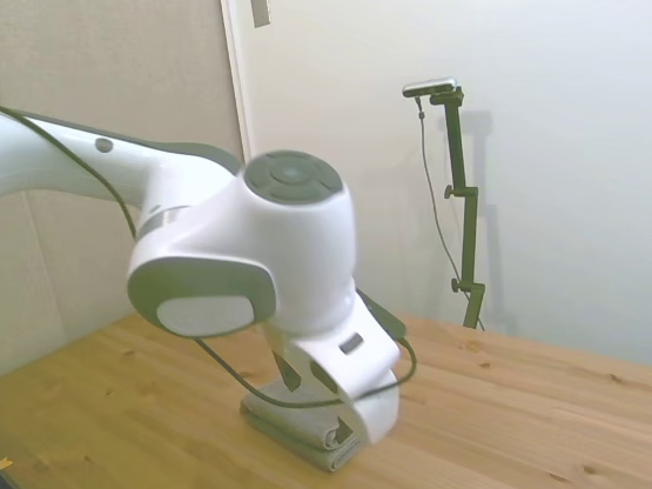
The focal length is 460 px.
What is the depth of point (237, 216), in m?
0.315
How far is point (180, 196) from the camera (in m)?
0.367
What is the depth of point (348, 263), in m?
0.327
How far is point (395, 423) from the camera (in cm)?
41.1
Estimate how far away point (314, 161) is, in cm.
33.8
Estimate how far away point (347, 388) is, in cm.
36.7
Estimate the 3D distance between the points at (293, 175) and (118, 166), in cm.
16.2
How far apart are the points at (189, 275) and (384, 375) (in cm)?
18.1
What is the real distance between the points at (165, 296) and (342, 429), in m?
0.276
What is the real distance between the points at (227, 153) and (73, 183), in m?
0.134
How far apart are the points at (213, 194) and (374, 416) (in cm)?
22.6
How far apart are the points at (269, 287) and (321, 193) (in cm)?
7.5
